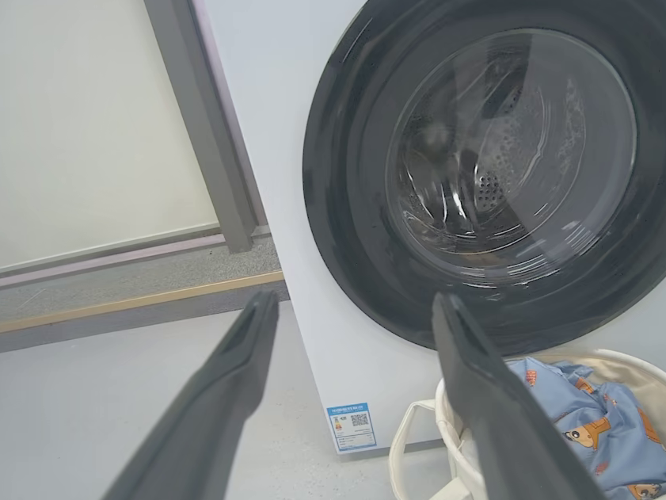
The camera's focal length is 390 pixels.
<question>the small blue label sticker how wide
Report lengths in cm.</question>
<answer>6.4 centimeters.</answer>
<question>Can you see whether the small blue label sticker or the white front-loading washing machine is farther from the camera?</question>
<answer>The small blue label sticker.</answer>
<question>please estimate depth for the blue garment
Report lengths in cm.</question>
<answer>45.1 centimeters.</answer>
